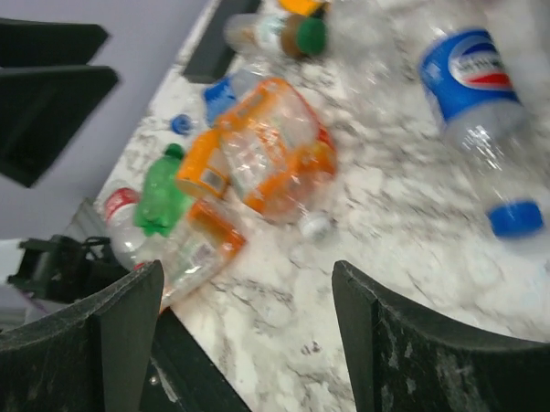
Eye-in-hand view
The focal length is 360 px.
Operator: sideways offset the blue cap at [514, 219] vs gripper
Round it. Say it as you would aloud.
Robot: Right eighteen centimetres.
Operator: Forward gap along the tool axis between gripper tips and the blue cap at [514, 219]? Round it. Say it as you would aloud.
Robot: Seven centimetres.
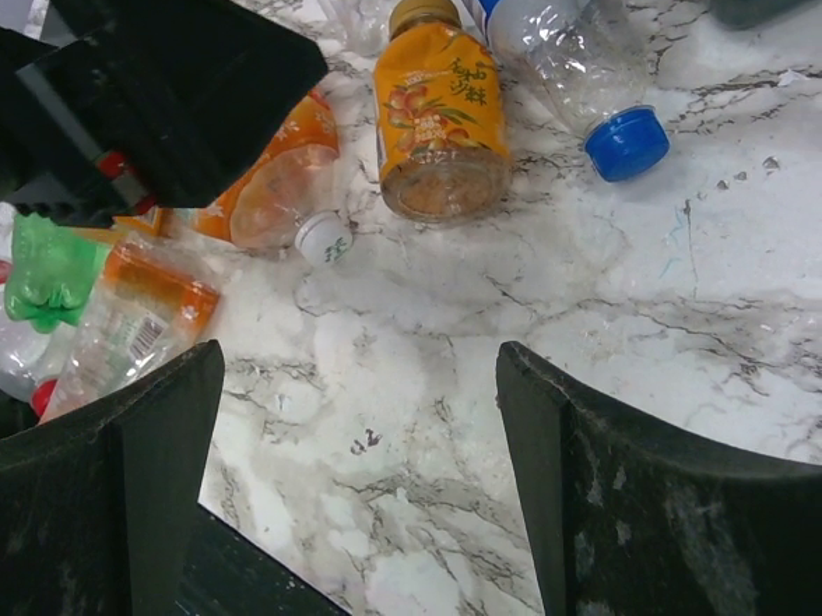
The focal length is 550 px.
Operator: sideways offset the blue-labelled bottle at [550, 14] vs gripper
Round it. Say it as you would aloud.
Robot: Right eight centimetres.
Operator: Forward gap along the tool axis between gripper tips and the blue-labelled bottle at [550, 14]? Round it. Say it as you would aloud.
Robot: Sixteen centimetres.
